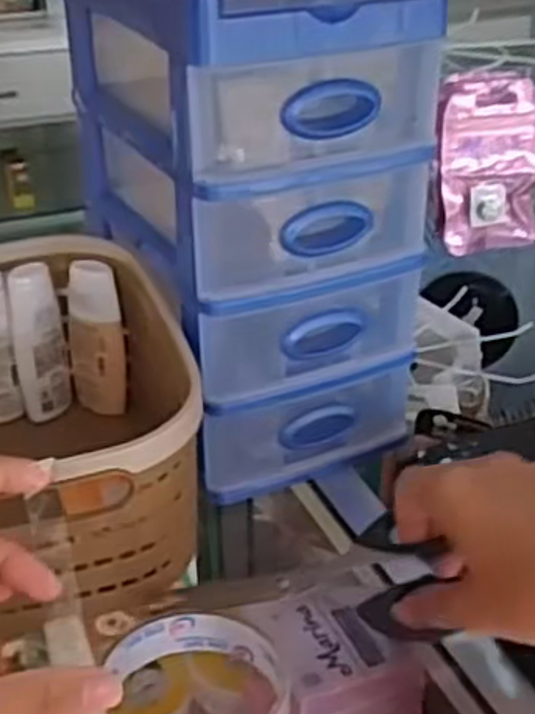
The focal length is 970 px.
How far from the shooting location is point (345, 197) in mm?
487

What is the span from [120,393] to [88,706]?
0.987 ft

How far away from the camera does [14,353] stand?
566mm

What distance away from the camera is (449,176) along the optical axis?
1.902 ft

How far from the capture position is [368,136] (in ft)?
1.566

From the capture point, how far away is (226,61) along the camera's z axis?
1.384 feet

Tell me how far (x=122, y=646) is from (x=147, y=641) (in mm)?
12

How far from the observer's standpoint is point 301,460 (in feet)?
1.789

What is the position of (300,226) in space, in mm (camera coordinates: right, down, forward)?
(16, -60, 471)

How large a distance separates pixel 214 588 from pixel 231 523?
293 mm

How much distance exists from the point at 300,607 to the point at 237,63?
0.283 meters

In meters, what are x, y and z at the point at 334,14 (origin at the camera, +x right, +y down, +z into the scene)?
(0.029, -0.145, 0.436)

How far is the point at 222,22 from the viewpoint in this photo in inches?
16.32

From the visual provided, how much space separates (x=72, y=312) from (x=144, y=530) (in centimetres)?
18.2

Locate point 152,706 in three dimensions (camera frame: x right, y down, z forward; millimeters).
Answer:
(-77, 234, 630)

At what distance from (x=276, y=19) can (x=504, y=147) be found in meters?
0.199

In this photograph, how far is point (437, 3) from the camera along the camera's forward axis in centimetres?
46.0

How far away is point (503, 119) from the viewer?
565 mm
